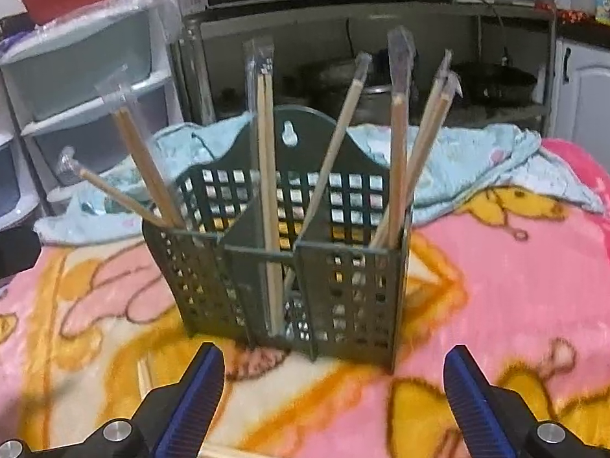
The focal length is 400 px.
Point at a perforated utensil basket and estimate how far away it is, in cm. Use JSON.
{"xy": [342, 307], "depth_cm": 24.9}
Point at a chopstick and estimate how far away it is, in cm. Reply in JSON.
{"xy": [159, 193], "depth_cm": 23.1}
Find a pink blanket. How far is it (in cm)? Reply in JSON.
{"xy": [572, 307], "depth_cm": 29.6}
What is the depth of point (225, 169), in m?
0.29
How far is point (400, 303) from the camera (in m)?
0.23
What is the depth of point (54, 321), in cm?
33.4
